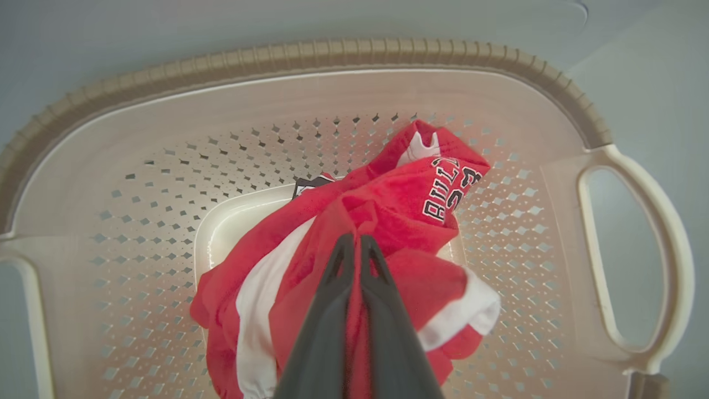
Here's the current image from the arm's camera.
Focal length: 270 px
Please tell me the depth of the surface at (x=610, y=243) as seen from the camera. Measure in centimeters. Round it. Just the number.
34
